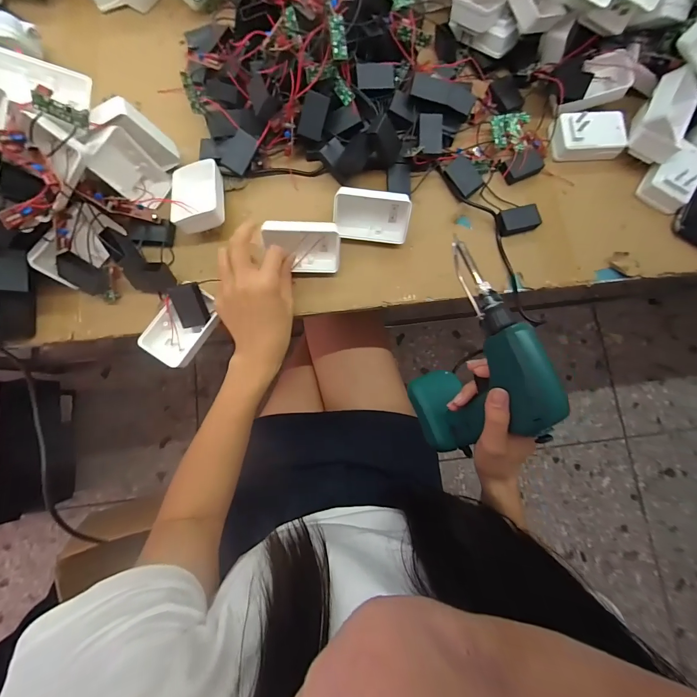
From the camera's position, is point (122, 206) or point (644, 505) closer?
point (122, 206)

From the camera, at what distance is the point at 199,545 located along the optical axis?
0.38m

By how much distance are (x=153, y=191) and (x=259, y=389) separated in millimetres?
294

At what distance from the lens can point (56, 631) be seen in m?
0.25

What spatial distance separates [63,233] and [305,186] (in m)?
0.28

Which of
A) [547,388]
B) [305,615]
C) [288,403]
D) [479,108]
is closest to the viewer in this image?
[305,615]

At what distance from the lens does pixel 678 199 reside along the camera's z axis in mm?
430

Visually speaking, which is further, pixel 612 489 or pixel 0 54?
pixel 612 489

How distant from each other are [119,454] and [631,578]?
1545mm

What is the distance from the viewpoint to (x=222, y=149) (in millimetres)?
421

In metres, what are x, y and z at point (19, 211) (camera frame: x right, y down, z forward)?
(-0.314, -0.132, 0.333)

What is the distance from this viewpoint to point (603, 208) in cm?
48.7

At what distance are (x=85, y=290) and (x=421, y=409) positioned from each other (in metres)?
0.42

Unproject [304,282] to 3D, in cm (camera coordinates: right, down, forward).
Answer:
(-5.5, -8.3, 43.7)

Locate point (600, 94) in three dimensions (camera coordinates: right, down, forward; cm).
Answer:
(32.4, -32.7, 43.5)

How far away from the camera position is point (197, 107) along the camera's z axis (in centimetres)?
43.2

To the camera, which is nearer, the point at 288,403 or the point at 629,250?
the point at 629,250

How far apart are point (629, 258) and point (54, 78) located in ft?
2.23

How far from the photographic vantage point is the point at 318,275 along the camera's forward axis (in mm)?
431

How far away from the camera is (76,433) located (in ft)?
3.60

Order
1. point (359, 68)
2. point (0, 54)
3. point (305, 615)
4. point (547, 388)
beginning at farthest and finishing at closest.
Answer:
point (359, 68) → point (0, 54) → point (547, 388) → point (305, 615)

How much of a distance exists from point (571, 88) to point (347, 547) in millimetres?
606

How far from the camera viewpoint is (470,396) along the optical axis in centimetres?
35.7
